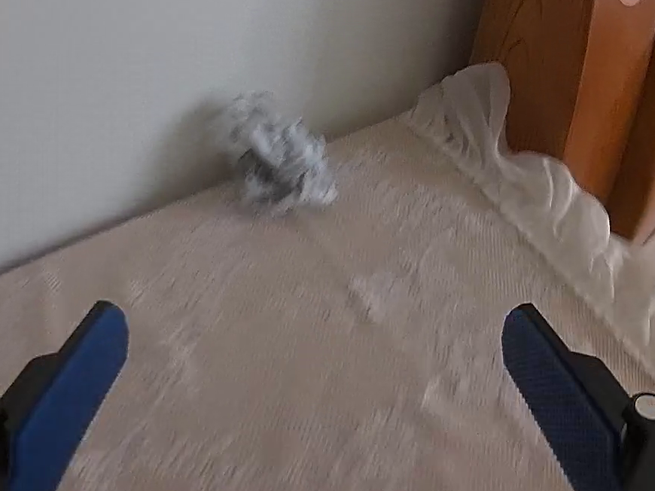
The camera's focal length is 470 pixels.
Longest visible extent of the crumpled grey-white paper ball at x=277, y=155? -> about 69 millimeters
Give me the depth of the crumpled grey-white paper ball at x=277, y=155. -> about 251 millimeters
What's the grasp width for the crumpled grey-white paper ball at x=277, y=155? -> about 46 millimeters
